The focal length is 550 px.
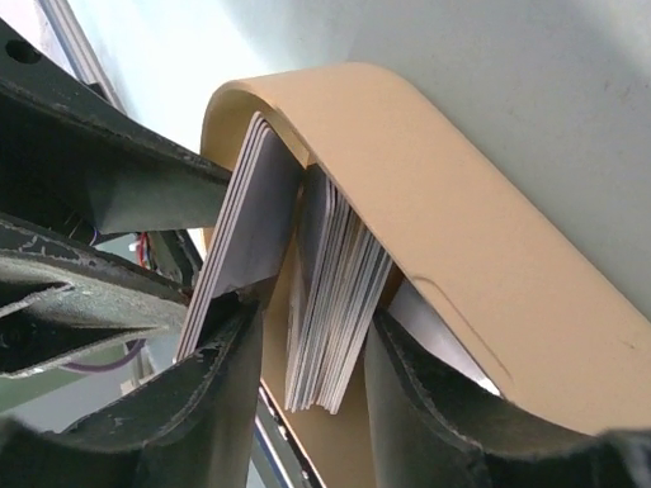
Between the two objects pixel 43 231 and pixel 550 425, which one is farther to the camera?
pixel 43 231

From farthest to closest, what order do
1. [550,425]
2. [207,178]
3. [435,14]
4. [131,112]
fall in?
[131,112]
[207,178]
[435,14]
[550,425]

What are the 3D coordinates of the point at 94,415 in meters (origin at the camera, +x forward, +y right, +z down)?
(0.075, -0.032, 0.024)

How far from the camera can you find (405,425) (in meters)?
0.089

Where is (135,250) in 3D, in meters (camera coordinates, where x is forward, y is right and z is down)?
(0.495, -0.173, 0.006)

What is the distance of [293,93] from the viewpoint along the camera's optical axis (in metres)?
0.126

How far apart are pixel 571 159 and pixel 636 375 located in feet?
0.140

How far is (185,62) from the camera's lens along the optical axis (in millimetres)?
276

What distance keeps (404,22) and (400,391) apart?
0.090m

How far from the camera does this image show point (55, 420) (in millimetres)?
1990

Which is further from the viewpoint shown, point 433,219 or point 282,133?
point 282,133

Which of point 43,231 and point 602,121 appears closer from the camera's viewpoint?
point 602,121

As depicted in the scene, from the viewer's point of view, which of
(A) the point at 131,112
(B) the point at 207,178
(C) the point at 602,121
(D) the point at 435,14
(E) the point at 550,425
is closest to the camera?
(E) the point at 550,425

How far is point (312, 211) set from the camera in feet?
0.480

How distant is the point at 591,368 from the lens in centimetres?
9.2

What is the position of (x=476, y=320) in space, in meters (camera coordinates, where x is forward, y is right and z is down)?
(0.094, 0.026, 0.013)

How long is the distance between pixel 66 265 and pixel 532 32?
11.2cm

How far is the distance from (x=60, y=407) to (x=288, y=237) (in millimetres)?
2196

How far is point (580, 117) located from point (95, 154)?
0.400 ft

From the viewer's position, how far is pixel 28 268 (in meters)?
0.127

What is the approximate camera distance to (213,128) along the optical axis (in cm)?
15.7

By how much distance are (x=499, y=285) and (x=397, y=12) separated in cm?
7.5

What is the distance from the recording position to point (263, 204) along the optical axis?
134 millimetres
